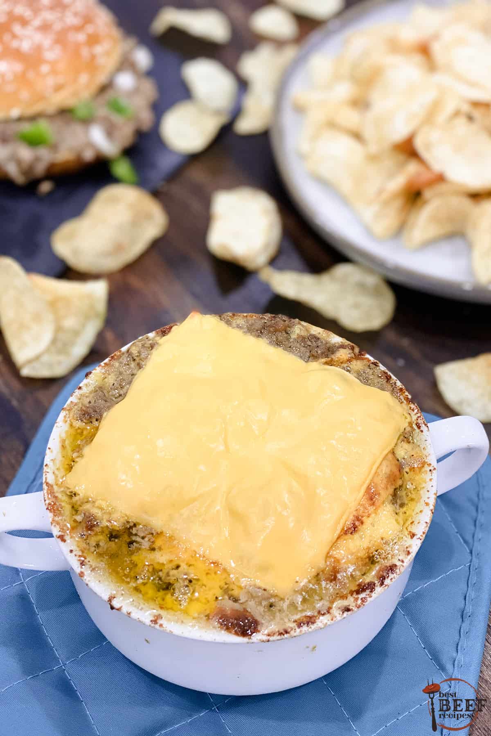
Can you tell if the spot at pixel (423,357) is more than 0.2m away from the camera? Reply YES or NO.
YES
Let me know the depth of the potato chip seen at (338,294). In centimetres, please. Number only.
45.7
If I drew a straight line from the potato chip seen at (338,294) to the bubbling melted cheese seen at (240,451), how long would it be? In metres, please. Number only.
0.191
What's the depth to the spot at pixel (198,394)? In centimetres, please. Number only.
28.7
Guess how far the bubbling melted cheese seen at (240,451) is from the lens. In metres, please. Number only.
0.278
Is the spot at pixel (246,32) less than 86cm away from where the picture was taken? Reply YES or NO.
YES
